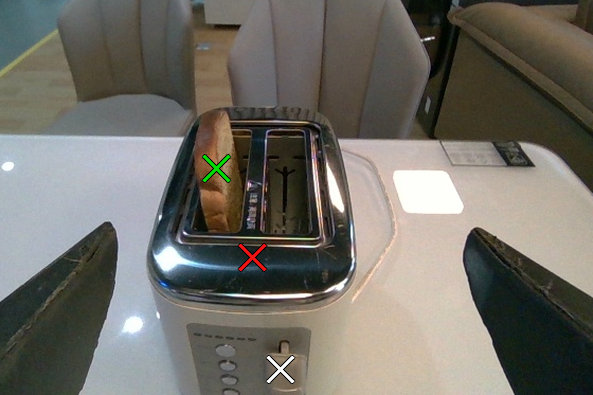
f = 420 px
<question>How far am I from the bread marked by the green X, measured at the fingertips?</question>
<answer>approximately 23.3cm</answer>
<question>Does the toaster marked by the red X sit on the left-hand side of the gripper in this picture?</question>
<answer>yes</answer>
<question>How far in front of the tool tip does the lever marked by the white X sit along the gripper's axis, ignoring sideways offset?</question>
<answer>approximately 10.1cm</answer>
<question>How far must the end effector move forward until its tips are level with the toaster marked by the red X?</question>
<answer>approximately 13.5cm</answer>
